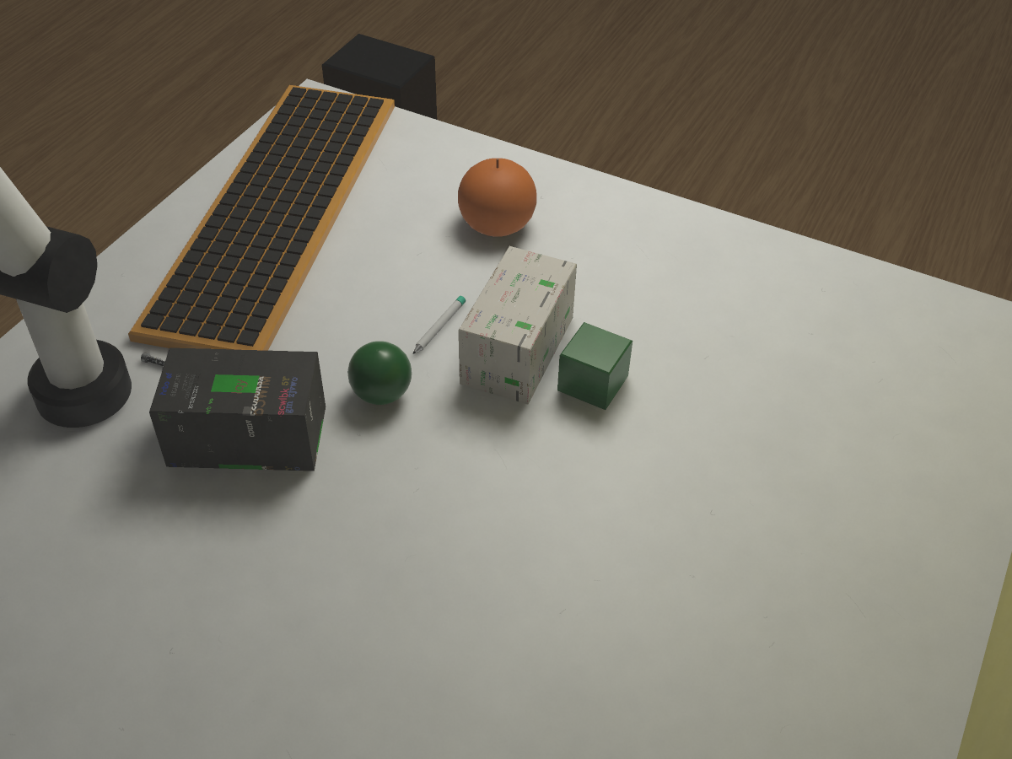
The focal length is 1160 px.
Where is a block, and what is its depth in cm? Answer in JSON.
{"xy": [594, 365], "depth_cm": 101.0}
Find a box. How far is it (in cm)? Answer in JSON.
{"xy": [517, 325], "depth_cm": 101.2}
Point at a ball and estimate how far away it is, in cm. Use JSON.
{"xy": [379, 373], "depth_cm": 100.0}
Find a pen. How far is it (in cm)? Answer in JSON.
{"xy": [439, 324], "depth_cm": 110.2}
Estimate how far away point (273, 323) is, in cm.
109.1
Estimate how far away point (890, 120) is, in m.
2.900
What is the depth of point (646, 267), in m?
1.174
